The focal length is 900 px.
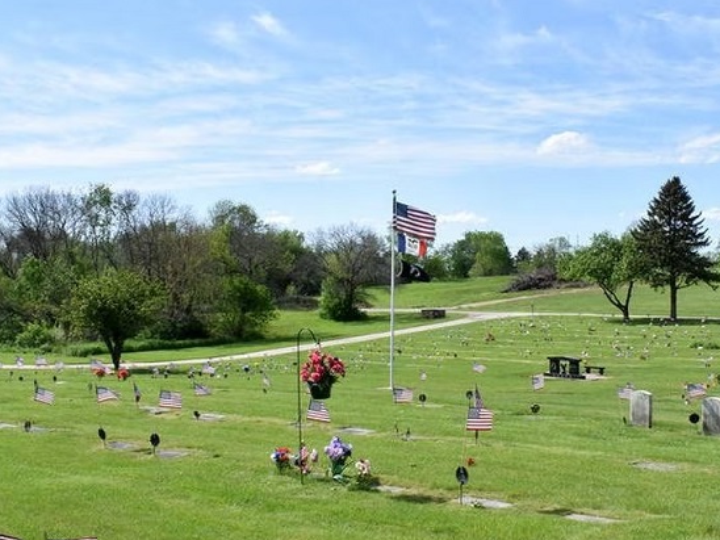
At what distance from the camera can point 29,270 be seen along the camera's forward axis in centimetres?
7647

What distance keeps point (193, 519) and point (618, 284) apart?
6848 cm

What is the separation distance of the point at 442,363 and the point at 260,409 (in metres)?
22.2

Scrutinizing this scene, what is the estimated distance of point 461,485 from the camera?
13.4 m

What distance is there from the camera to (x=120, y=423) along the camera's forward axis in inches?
865

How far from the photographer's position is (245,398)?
27430 millimetres

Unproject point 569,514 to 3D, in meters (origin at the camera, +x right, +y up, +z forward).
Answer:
(2.96, -3.45, 12.57)

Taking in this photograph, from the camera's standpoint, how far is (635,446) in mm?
17715

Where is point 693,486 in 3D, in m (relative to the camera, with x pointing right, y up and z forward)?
(5.15, -3.36, 13.72)

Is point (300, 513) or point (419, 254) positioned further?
point (419, 254)

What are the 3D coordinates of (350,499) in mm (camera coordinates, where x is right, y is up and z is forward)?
(-146, -3505, 13693)

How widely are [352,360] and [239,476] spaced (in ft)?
103

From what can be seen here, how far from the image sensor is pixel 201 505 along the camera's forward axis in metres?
13.6

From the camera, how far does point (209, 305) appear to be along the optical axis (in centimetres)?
7191

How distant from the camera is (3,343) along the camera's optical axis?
69.1 m

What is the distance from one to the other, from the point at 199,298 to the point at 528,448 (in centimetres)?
5668

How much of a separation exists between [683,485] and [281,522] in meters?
6.27

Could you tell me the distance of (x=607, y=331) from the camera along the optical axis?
206 feet

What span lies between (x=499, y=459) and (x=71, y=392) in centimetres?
1829

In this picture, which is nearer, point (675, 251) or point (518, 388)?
point (518, 388)

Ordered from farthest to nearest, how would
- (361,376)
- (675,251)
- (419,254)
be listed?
1. (675,251)
2. (361,376)
3. (419,254)

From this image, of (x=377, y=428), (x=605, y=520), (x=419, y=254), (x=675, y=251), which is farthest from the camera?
(x=675, y=251)
